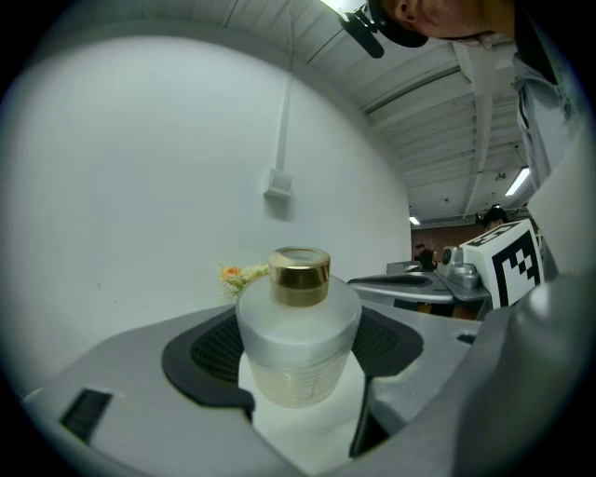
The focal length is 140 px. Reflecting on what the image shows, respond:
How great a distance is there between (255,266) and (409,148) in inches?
99.76

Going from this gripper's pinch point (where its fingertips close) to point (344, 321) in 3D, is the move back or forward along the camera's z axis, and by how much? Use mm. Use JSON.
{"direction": "back", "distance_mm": 50}

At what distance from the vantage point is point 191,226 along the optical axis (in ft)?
1.09

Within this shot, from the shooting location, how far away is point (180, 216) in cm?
31.4

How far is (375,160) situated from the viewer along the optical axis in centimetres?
108.5

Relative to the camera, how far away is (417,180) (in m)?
2.29

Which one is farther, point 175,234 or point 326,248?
point 326,248

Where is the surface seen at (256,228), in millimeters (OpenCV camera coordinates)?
(-135, -28, 440)

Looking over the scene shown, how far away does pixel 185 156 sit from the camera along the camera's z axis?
31.8 centimetres

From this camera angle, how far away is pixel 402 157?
5.824 ft

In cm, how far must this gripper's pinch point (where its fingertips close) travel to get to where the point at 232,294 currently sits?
36.4

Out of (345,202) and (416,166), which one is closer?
(345,202)

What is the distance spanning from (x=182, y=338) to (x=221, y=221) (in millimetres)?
393

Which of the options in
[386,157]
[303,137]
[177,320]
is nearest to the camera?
[177,320]

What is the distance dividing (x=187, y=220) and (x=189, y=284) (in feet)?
0.58

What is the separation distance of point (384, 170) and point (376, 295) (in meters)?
1.51

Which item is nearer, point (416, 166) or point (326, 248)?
point (326, 248)

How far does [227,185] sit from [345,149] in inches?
30.01

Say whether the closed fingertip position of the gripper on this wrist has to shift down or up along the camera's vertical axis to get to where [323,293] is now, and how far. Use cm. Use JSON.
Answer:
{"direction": "up", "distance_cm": 2.6}

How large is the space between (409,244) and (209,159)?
2.18m

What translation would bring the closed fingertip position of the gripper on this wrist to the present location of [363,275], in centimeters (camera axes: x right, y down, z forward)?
(39.6, 18.2, 70.2)

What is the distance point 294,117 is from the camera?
561 mm

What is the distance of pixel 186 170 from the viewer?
322mm

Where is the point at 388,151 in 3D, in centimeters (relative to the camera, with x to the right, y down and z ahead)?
(112.7, -107.6, 141.8)

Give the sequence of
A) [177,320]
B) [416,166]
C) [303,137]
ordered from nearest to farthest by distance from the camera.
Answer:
1. [177,320]
2. [303,137]
3. [416,166]

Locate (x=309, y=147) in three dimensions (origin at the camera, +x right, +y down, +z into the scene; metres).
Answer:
(0.053, -0.426, 0.600)

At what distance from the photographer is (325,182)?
64.6 cm
